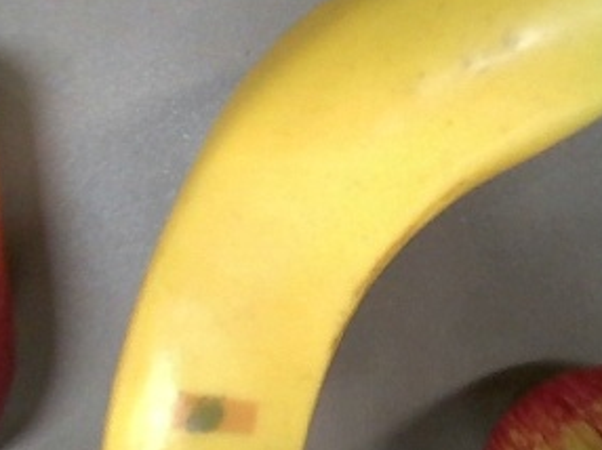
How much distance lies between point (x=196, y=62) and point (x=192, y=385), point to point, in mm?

Roughly 120 mm.

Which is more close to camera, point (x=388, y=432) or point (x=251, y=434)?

Point (x=251, y=434).

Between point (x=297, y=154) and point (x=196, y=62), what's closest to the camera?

Point (x=297, y=154).

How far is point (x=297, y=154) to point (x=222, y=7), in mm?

Roughly 109 mm.

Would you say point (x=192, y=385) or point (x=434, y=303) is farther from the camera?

Point (x=434, y=303).

